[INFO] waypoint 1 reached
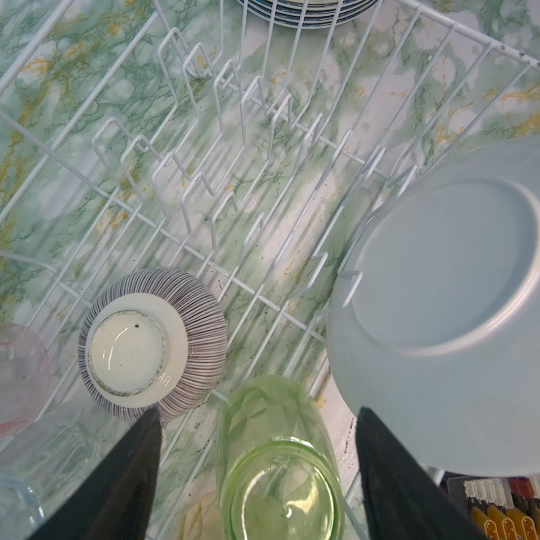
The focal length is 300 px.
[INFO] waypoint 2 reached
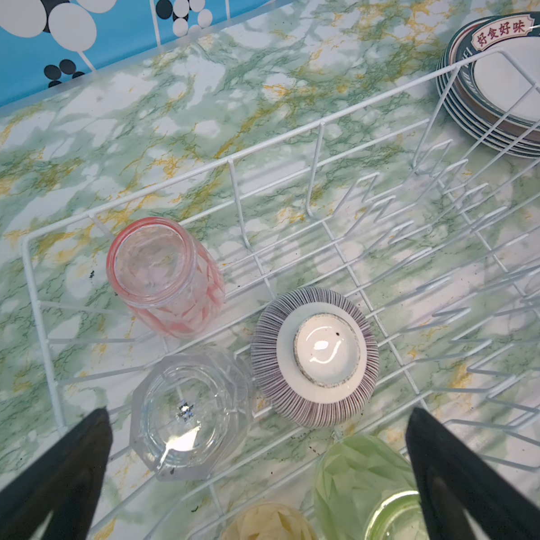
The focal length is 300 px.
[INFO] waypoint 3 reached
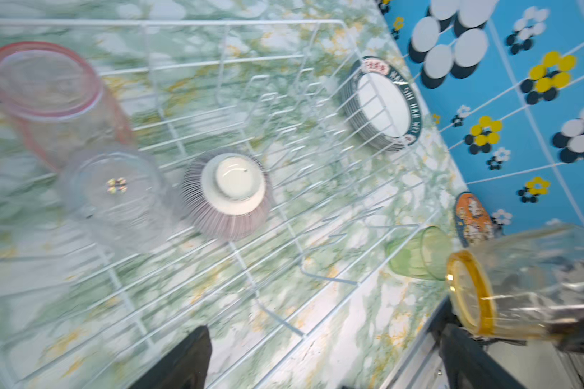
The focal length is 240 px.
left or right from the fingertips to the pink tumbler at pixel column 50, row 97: Left
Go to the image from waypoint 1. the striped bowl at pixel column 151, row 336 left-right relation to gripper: Left
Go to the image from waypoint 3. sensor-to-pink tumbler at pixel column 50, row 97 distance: 18.2 centimeters
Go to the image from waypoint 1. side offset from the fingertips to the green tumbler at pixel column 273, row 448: Right by 0.9 centimeters
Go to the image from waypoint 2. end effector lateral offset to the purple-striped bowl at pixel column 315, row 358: Right by 4.5 centimeters
